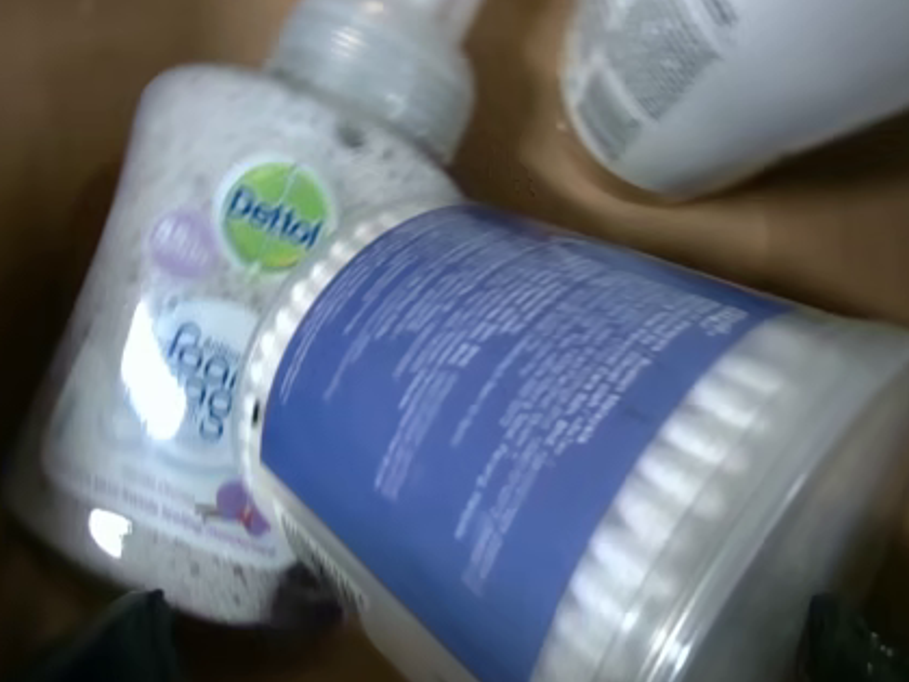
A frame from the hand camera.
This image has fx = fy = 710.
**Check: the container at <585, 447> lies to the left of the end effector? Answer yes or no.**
No.

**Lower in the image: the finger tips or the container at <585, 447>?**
The finger tips.

